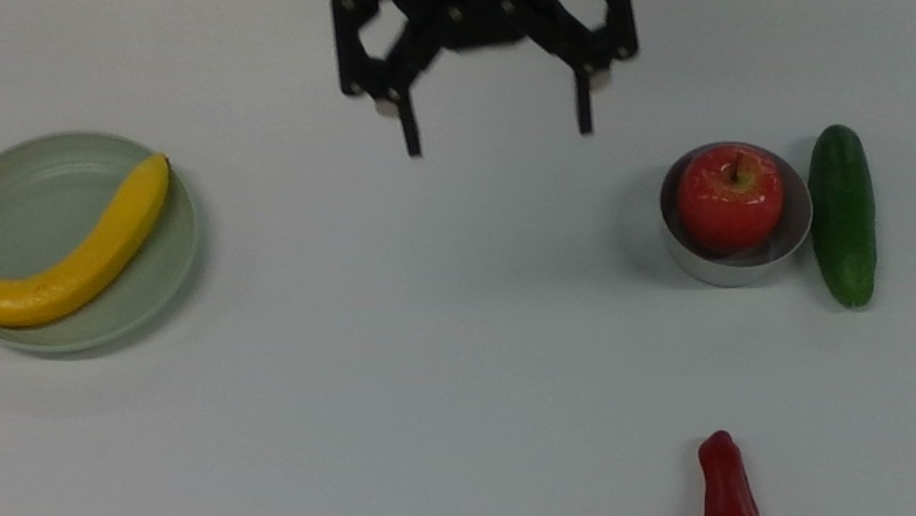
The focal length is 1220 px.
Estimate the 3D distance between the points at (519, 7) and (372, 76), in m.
0.086
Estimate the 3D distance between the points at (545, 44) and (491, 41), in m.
0.027
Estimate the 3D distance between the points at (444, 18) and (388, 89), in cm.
5.3
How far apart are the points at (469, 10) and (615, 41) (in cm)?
7.5
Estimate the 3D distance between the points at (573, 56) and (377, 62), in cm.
10.0
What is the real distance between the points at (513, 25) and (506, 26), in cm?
1.1
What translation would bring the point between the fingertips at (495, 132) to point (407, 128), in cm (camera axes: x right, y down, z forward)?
-4.6, 0.3, -2.1
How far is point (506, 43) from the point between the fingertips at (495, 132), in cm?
6.1
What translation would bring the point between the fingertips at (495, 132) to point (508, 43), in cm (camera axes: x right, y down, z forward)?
0.8, -3.3, -5.2
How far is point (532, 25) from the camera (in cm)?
59.4
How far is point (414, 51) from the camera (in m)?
0.599
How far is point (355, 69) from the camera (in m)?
0.610
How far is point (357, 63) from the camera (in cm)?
60.7
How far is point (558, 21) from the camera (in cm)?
61.0
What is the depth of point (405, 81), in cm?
61.8
